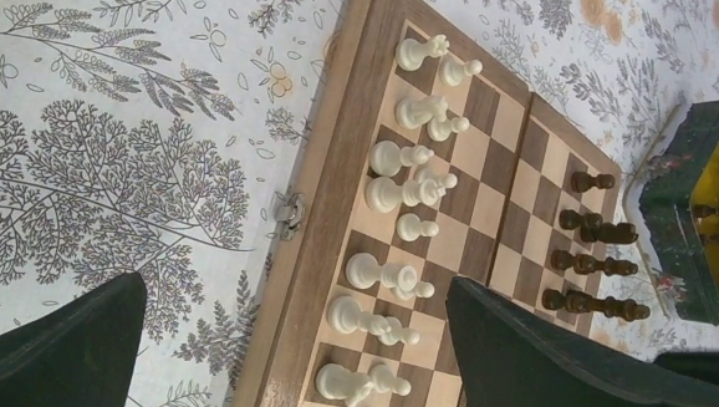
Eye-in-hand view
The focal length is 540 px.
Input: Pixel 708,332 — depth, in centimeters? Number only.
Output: 67.1
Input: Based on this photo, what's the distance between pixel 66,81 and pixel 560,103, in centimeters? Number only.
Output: 38.0
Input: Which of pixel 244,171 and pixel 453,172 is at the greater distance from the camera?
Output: pixel 453,172
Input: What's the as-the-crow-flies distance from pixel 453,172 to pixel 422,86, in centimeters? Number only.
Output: 5.6
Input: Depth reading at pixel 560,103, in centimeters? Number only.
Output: 46.2
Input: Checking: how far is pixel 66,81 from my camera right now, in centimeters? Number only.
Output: 21.7
